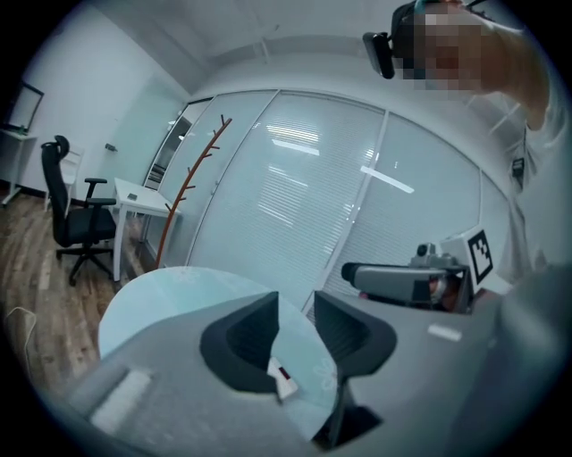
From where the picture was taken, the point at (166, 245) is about 113 centimeters away.
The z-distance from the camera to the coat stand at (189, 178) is 90 centimeters.
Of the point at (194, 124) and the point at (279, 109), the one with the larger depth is the point at (194, 124).
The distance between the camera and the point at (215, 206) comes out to 108 centimeters.
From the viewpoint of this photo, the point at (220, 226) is 105 centimeters away.
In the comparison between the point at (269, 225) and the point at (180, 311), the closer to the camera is the point at (180, 311).
